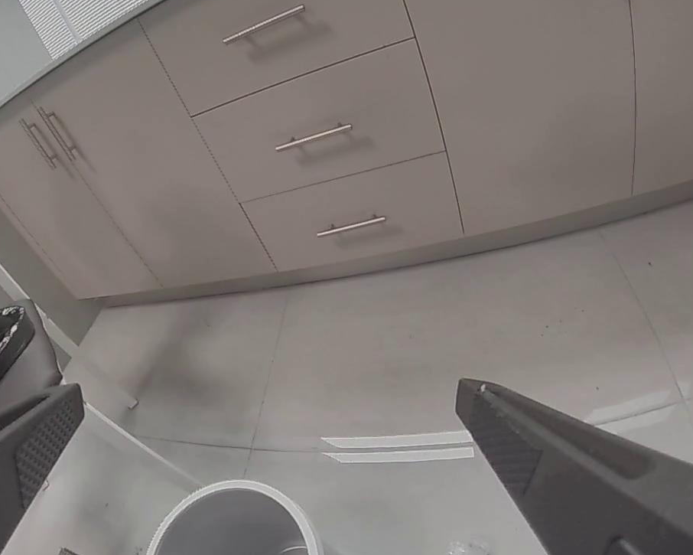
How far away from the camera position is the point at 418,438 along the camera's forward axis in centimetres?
72.2

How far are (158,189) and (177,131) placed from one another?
17.4 centimetres

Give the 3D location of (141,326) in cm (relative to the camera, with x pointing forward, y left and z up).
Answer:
(117.7, 64.5, -17.9)

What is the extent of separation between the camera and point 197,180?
80.2cm

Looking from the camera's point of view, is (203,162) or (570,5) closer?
(570,5)

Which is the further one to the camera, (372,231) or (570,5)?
(372,231)

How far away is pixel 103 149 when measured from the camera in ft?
2.468

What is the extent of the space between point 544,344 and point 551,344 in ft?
0.043

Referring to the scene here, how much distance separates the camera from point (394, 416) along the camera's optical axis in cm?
76.7

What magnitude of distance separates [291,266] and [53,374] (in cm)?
61.0

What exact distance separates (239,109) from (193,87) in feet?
0.323

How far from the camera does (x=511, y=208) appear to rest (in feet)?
2.651

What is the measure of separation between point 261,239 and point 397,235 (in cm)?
31.2

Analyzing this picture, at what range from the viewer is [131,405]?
0.944m

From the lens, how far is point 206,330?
1.085m

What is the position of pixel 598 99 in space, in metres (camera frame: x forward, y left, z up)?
(0.621, -0.467, 0.290)

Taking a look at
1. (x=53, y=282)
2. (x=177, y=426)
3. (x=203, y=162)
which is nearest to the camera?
(x=203, y=162)

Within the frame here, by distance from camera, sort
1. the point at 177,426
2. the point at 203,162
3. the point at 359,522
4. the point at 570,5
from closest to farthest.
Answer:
the point at 570,5
the point at 359,522
the point at 203,162
the point at 177,426

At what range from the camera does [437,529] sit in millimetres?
604

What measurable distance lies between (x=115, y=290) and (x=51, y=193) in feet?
1.254

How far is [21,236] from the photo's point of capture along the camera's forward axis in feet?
3.226

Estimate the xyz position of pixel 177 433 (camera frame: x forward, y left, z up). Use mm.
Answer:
(863, 375, -379)
